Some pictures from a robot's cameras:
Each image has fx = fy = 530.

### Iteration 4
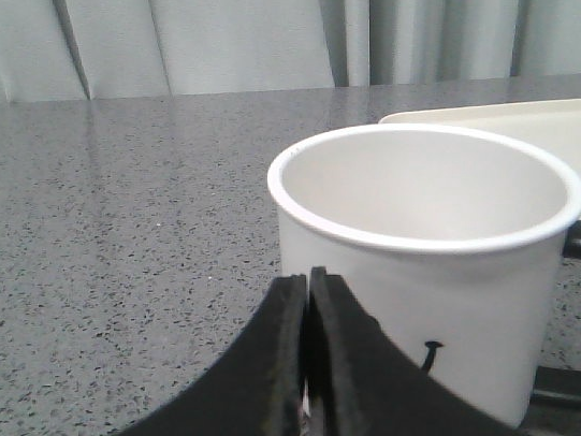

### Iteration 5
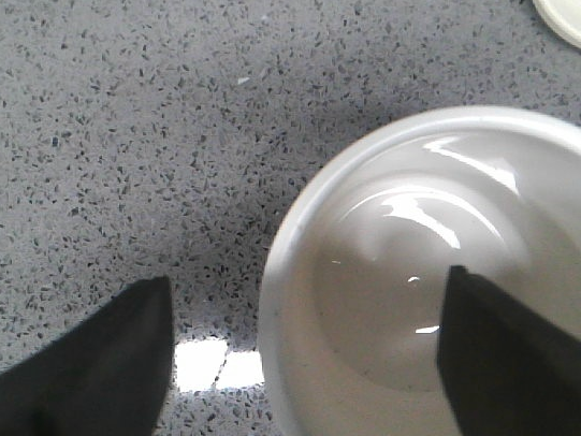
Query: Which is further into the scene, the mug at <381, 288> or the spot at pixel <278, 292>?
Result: mug at <381, 288>
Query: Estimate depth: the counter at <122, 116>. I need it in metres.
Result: 0.204
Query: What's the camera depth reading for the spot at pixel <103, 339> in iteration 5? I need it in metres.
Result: 0.087
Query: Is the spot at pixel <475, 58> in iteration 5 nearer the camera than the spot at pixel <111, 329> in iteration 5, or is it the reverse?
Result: spot at pixel <111, 329> in iteration 5
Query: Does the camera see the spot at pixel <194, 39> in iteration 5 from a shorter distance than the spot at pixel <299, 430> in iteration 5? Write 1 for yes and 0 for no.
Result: 0
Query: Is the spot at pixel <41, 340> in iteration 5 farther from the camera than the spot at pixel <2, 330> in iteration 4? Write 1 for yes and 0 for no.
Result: 0
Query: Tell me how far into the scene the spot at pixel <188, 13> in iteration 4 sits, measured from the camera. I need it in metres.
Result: 0.546
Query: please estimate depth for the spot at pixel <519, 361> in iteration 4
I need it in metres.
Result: 0.152
